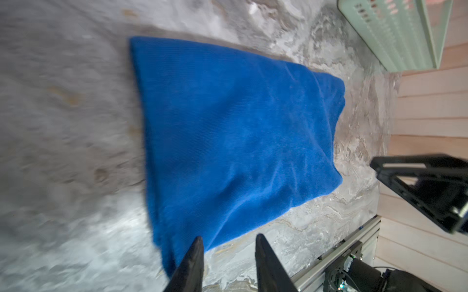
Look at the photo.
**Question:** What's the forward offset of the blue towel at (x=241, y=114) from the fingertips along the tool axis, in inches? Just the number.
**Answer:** 3.3

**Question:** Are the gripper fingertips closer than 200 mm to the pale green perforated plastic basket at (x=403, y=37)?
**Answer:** No

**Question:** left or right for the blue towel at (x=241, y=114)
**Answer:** right

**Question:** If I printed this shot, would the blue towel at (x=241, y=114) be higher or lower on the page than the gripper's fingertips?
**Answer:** Higher

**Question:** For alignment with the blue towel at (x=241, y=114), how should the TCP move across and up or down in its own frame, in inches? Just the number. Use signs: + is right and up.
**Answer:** [0.5, 1.9]

